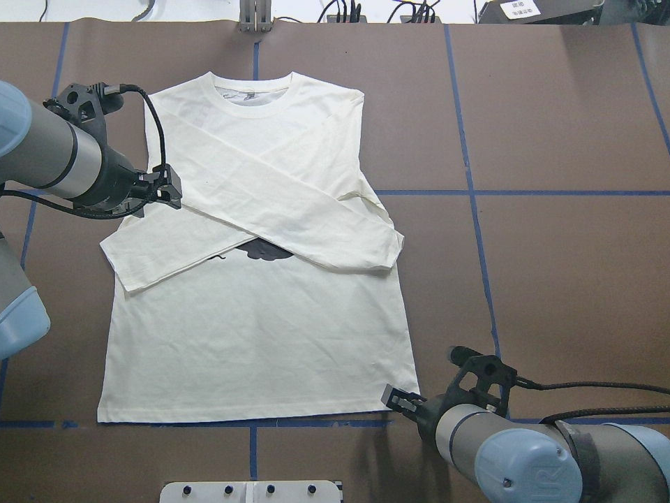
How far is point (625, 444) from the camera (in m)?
0.458
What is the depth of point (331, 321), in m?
0.813
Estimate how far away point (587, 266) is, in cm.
85.5
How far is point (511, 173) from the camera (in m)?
0.920
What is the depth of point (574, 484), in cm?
42.2
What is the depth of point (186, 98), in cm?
97.0
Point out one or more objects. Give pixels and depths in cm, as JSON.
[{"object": "aluminium frame post", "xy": [255, 16], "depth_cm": 99.1}]
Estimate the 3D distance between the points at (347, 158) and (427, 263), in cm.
23.9
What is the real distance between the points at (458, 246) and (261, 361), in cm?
40.0
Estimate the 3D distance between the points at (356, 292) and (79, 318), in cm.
46.6
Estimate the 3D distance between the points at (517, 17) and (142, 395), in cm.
110.3
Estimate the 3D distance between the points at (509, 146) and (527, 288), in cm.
28.4
